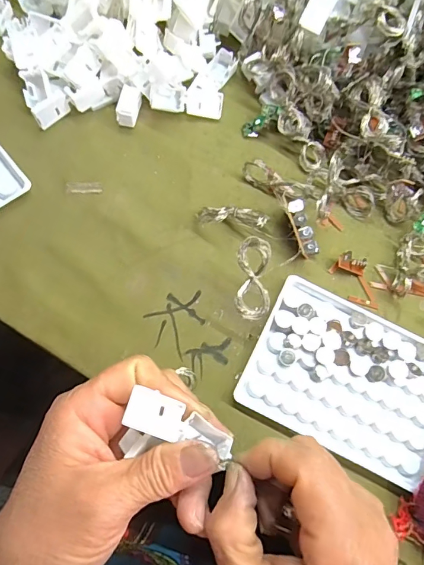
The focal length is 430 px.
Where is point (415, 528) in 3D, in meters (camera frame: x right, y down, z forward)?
(0.119, 0.143, 0.251)

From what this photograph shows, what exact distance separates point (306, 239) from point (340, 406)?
0.366 feet

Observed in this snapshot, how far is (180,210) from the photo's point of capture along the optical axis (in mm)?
311

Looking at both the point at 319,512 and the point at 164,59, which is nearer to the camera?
the point at 319,512

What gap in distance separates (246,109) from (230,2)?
8.4 centimetres

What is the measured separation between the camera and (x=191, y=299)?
0.292 m

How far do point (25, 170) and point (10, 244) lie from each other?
0.184 feet

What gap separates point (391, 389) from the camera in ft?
0.930

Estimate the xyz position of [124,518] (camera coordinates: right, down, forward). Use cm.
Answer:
(-3.8, 10.2, 18.6)

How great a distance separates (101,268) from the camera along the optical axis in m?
0.292

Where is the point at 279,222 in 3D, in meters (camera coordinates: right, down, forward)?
(0.049, -0.044, 0.313)

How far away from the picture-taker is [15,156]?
0.310 metres

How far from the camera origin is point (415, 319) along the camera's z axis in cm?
30.1

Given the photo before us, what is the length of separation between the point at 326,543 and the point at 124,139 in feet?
0.944

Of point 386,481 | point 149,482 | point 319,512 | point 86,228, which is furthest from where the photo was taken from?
point 86,228

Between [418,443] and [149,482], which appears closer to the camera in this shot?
[149,482]

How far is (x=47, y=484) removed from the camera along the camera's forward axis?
18.8cm

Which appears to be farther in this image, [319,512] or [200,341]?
[200,341]

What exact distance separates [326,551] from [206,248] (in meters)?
0.195

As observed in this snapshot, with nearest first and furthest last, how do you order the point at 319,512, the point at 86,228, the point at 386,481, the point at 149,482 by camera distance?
the point at 319,512 < the point at 149,482 < the point at 386,481 < the point at 86,228

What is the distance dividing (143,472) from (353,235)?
220mm

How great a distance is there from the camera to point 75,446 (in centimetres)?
19.6

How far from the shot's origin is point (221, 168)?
0.323m
